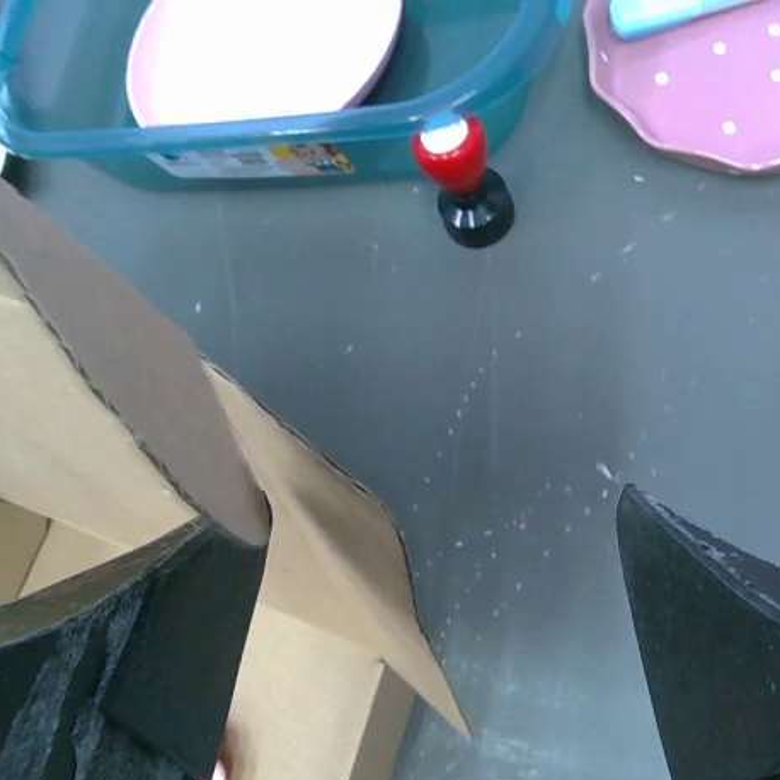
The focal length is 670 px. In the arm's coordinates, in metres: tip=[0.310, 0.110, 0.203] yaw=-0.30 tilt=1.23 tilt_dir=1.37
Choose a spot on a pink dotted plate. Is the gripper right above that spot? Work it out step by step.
Pink dotted plate: pixel (772, 86)
Going straight down, the gripper lands at: (556, 584)
Error right in the image ≈ 0.130 m
Error up in the image ≈ 0.250 m
Image right, in the arm's axes = (cos(yaw), sin(yaw)) = (cos(-0.30), sin(-0.30)) = (0.955, -0.296)
Image up, in the arm's axes = (-sin(yaw), cos(yaw)) = (0.296, 0.955)
Move = error right · image right + error up · image up = 0.130 · (0.955, -0.296) + 0.250 · (0.296, 0.955) = (0.198, 0.200) m
Goal = tip + move = (0.310, 0.110) + (0.198, 0.200) = (0.508, 0.310) m
Distance to move = √(0.198² + 0.200²) = 0.281 m
Lined up (within 0.02 m)? 0.281 ≥ 0.02, so no
